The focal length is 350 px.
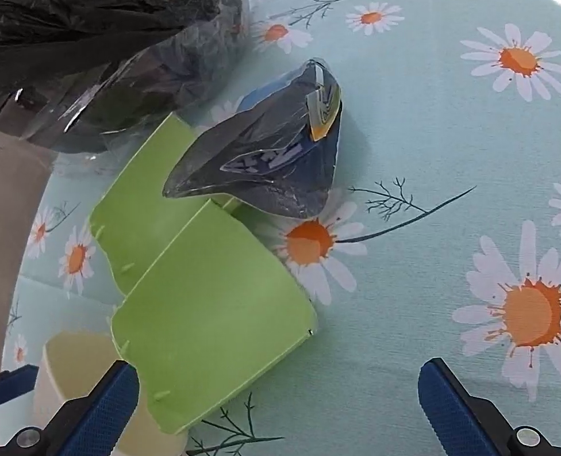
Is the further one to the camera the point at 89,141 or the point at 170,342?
the point at 89,141

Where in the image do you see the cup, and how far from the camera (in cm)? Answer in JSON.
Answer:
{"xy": [75, 372], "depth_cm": 13.0}

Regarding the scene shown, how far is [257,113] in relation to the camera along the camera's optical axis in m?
0.159

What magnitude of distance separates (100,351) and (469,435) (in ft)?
0.532

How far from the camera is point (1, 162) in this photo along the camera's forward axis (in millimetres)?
447

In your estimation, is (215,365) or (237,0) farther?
(237,0)

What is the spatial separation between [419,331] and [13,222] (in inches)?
24.07

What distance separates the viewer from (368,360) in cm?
13.2

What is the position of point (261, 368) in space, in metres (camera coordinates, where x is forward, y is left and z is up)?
(0.122, 0.007, -0.051)

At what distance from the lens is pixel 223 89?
0.240 metres

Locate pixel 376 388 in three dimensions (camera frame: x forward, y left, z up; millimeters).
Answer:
(126, -38, -62)

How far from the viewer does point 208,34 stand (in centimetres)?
19.3

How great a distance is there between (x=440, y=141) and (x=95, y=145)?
21.7 centimetres

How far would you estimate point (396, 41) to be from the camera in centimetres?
18.7

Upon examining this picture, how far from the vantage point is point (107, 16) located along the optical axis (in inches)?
5.12

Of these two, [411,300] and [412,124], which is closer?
[411,300]

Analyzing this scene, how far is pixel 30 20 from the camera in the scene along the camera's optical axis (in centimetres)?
10.7

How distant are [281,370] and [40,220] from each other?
32.7 centimetres
